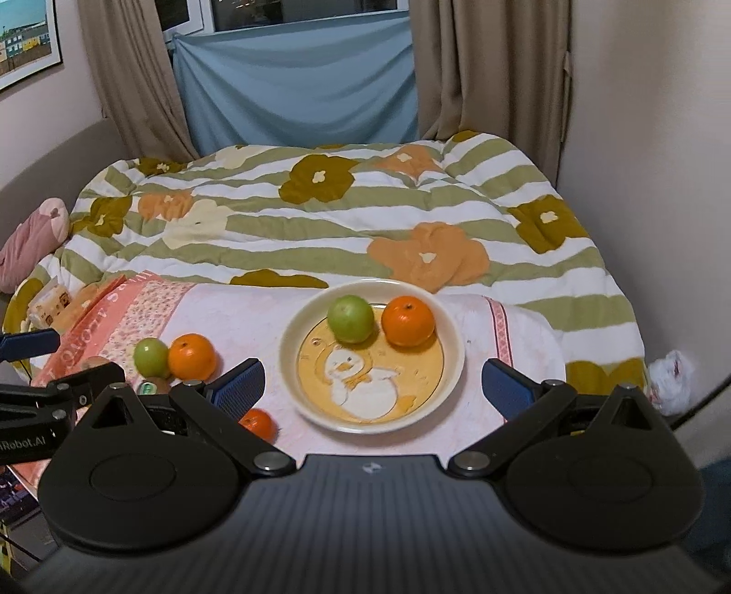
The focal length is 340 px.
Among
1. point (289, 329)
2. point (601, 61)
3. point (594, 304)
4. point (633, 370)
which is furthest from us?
point (601, 61)

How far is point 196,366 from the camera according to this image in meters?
0.339

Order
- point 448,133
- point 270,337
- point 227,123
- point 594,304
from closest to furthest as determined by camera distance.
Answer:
1. point 270,337
2. point 594,304
3. point 448,133
4. point 227,123

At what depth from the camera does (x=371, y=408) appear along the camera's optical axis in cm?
32.5

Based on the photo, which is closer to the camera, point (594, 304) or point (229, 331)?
point (229, 331)

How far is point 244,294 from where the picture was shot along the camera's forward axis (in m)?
0.469

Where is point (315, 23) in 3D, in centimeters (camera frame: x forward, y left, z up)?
(112.9, 23.2, 110.7)

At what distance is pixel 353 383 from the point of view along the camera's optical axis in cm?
34.7

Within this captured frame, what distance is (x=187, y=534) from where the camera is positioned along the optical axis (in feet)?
0.112

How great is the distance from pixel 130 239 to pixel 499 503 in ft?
4.088

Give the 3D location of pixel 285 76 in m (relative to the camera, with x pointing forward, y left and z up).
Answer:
(1.300, 0.381, 0.926)

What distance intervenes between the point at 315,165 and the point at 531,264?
73.2 centimetres

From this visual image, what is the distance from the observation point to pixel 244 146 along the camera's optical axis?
126.6 centimetres

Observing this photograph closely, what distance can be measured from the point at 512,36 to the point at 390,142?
749 millimetres

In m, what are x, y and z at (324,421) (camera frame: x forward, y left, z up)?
(0.289, 0.041, -0.125)

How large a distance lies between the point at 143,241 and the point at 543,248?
1183 millimetres

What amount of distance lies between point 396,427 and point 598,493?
0.256 metres

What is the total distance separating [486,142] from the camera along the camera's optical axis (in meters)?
1.036

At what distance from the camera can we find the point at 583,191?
3.562 ft

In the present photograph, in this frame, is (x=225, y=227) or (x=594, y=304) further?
(x=225, y=227)

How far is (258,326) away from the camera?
0.421 meters

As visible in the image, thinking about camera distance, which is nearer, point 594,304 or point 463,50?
point 594,304

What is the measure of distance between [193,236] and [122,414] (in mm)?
970
